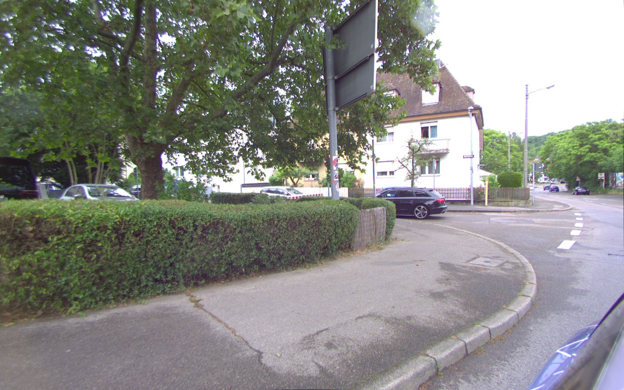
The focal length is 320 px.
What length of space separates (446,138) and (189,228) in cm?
2423

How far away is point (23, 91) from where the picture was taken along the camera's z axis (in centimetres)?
628

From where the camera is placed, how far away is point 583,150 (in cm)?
5459

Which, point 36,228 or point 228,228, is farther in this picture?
point 228,228

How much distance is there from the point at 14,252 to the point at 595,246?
37.4 ft

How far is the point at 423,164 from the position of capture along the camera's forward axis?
23.7 metres

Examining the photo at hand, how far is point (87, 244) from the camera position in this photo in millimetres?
3342

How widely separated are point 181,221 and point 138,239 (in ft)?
1.60

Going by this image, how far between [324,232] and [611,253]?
6.81 m

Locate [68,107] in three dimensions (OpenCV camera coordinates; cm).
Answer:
(-650, -218, 876)

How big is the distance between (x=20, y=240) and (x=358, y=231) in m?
5.35

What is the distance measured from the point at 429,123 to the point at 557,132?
6349 cm

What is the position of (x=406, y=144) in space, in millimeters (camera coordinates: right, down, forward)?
(8240, -3794, 27026)

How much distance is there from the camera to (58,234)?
3291mm

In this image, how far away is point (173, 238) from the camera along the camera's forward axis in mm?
4091

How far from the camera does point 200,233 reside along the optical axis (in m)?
4.22

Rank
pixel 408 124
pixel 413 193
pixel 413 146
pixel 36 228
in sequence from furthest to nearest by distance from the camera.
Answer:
pixel 408 124
pixel 413 146
pixel 413 193
pixel 36 228

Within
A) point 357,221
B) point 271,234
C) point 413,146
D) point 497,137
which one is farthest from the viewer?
point 497,137

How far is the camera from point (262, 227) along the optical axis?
4721mm

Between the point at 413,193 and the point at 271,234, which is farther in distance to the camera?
the point at 413,193

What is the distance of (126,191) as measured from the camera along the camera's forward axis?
1179cm

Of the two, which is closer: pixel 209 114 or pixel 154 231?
pixel 154 231

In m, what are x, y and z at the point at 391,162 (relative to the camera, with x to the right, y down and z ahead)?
(7.19, -2.44, 27.88)
